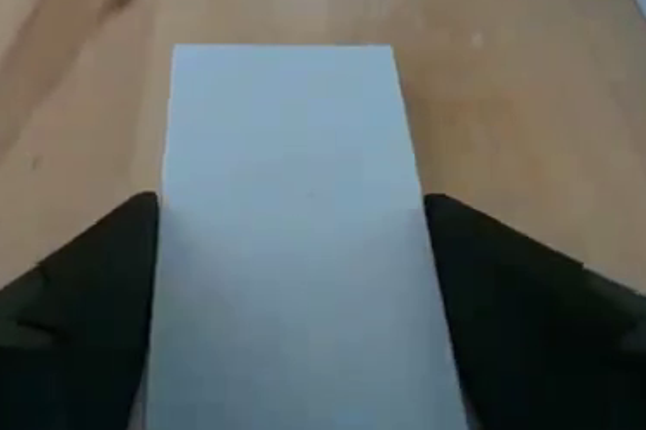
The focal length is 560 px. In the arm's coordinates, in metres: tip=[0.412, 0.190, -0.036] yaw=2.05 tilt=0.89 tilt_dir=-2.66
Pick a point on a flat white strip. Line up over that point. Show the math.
Flat white strip: at (287, 202)
Going straight down, the gripper lands at: (307, 228)
Error right in the picture ≈ -0.004 m
Error up in the picture ≈ 0.002 m
Picture right, in the arm's axes = (cos(yaw), sin(yaw)) = (cos(2.05), sin(2.05)) = (-0.461, 0.887)
Picture up, in the arm's axes = (-sin(yaw), cos(yaw)) = (-0.887, -0.461)
Move = error right × picture right + error up × picture up = -0.004 × (-0.461, 0.887) + 0.002 × (-0.887, -0.461) = (0.000, -0.004) m
Goal = tip + move = (0.412, 0.190) + (0.000, -0.004) = (0.412, 0.186) m
Length of the move = √(0.000² + (-0.004)²) = 0.004 m
Lined up before the move (within 0.02 m)? 0.004 < 0.02, so yes
